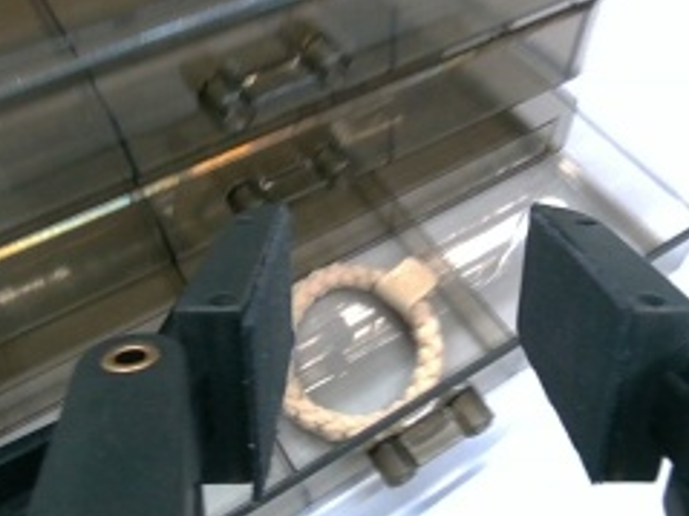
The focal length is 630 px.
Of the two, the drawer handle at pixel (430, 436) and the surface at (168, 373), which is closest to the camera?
surface at (168, 373)
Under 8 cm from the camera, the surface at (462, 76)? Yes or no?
no
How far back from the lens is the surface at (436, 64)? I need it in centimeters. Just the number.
17.6
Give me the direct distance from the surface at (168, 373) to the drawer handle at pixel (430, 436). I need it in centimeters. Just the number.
11.2
